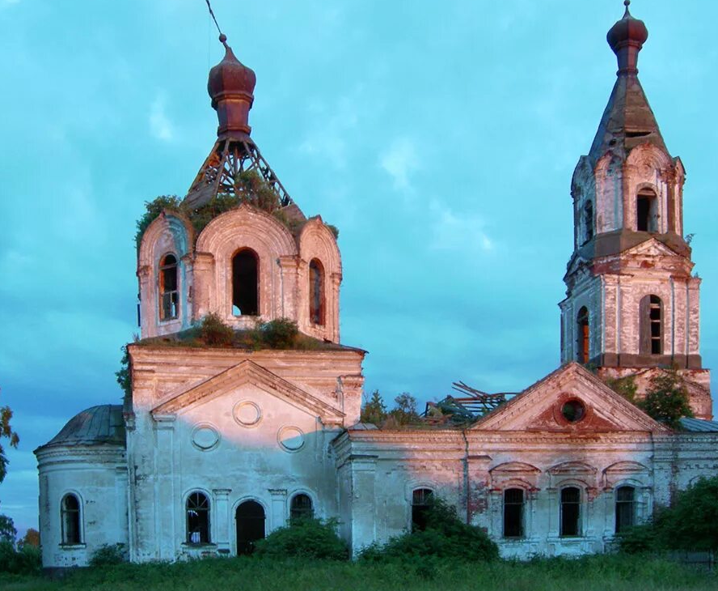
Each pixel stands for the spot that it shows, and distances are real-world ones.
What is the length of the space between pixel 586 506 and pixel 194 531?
8957 millimetres

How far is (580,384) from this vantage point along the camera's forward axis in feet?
84.9

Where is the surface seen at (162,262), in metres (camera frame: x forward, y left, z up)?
(27.21, 4.78, 0.79)

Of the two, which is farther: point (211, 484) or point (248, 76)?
point (248, 76)

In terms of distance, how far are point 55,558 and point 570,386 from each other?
12.5 meters

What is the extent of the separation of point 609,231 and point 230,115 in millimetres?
11239

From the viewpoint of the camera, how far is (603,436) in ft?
84.6

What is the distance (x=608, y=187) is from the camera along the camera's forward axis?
3239 cm

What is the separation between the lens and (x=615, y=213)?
32.2m

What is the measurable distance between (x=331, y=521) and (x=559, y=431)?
221 inches

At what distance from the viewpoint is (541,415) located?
2575cm

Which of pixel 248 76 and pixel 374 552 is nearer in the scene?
pixel 374 552

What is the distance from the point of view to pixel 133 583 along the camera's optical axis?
71.4 ft

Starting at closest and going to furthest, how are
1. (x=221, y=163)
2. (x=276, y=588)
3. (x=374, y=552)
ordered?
(x=276, y=588), (x=374, y=552), (x=221, y=163)

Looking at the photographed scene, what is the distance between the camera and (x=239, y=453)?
83.7ft

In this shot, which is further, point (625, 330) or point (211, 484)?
point (625, 330)

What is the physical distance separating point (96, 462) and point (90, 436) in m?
0.68

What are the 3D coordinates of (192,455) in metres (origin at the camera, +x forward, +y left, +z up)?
(25.24, 3.74, -3.60)

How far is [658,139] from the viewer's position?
32.7 meters

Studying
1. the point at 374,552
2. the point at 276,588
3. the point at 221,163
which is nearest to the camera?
the point at 276,588

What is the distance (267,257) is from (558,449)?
321 inches

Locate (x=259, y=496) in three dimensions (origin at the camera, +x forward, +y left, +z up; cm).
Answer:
(2540, 226, -455)

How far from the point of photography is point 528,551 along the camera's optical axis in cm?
2527
